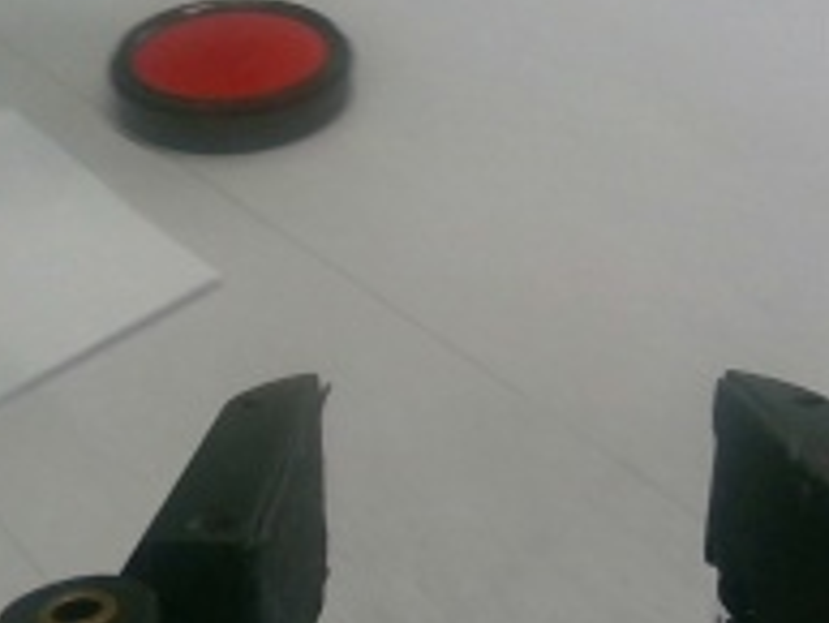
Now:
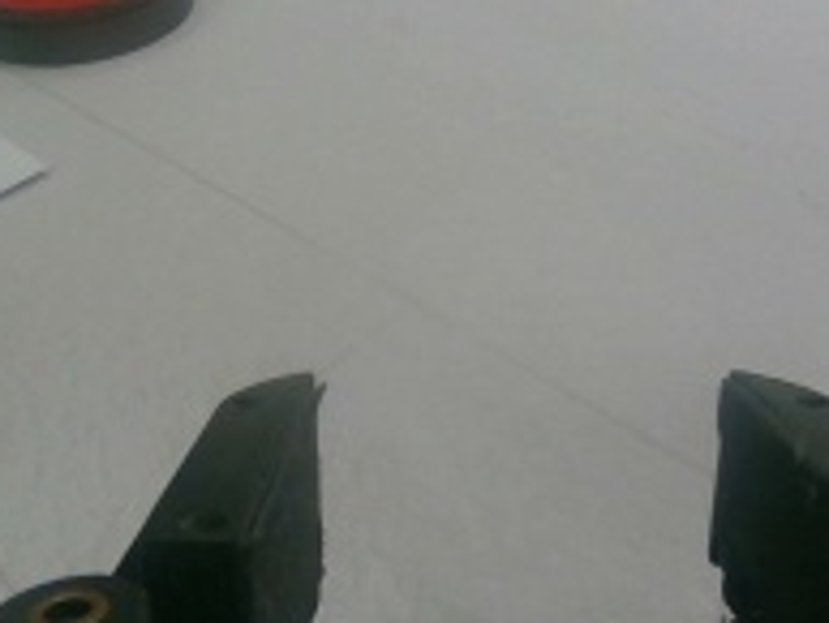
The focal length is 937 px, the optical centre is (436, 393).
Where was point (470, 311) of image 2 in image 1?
[683, 480]
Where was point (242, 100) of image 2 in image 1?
[415, 209]
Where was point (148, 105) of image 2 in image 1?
[316, 208]
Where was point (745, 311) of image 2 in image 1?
out of view
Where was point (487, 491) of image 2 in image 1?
out of view
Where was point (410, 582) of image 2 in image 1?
out of view
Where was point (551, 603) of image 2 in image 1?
out of view
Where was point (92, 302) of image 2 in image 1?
hidden
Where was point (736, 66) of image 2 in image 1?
out of view
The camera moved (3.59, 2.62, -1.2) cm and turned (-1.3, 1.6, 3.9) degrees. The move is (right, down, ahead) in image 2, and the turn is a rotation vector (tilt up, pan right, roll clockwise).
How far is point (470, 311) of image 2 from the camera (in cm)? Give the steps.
Same point in image 1: (683, 480)
Lens distortion: small
With the camera's turn undone = (683, 480) rotated by (1.3, -1.6, -3.9) degrees = (659, 442)
Parallax in x = 659 - 470 = 189 px
Pixels from centre = 659 - 436 = 223 px
Depth = (focal length * move right - pixels from centre * move ahead) / parallax = (937 * 3.59 - 223 * (-1.2)) / 189 = (3363.83 - (-267.6)) / 189 = 3631.43 / 189 = 19.2 cm
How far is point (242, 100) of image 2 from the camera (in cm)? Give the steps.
Same point in image 1: (415, 209)
Lens distortion: small
With the camera's turn undone = (415, 209) rotated by (1.3, -1.6, -3.9) degrees = (375, 189)
Parallax in x = 375 - 242 = 133 px
Pixels from centre = 375 - 436 = -61 px
Depth = (focal length * move right - pixels from centre * move ahead) / parallax = (937 * 3.59 - (-61) * (-1.2)) / 133 = (3363.83 - 73.2) / 133 = 3290.63 / 133 = 24.7 cm
